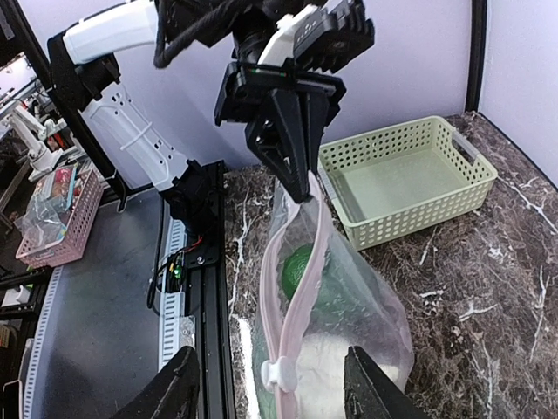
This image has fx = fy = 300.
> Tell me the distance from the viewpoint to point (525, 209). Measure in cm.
about 42.9 cm
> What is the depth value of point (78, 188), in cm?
about 70.8 cm
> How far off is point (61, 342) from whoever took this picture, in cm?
about 48.1 cm
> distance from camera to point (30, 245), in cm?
about 58.3 cm
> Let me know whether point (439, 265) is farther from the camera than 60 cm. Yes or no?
no
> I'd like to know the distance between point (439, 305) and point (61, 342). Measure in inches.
about 28.1 in
